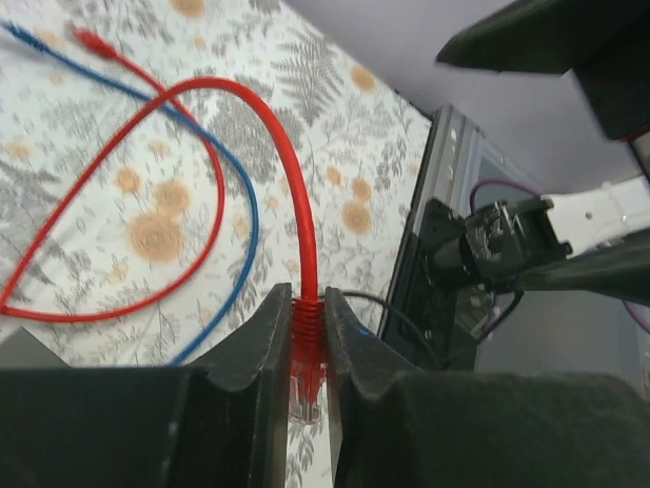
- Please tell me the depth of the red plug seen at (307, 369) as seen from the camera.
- 13.6 cm
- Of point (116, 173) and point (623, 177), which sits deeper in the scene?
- point (623, 177)
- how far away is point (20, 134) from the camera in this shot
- 31.5 cm
